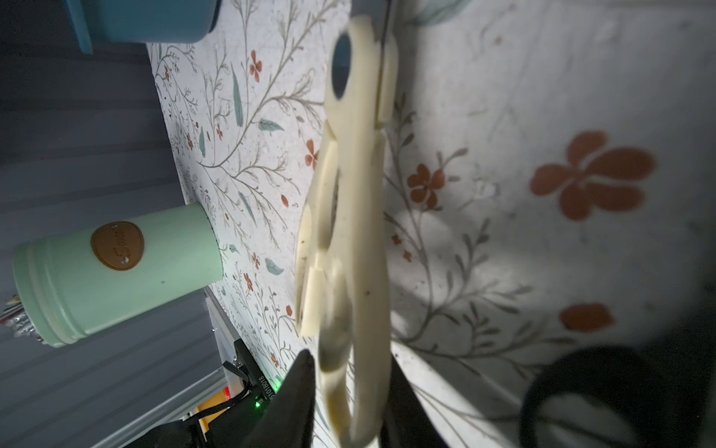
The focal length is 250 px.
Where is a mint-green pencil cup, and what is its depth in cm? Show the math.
Location: (93, 277)
Edge pixels: (95, 228), (118, 322)
Span in pixels = √((118 − 95)² + (322 − 228)²) = 97 px
Actual span ≈ 9.4 cm
Distance from the camera = focal length × actual span ÷ span in pixels = 250 × 9.4 ÷ 97 = 24.2 cm
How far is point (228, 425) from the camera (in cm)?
27.0
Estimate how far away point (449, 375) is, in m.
0.089
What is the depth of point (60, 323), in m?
0.227
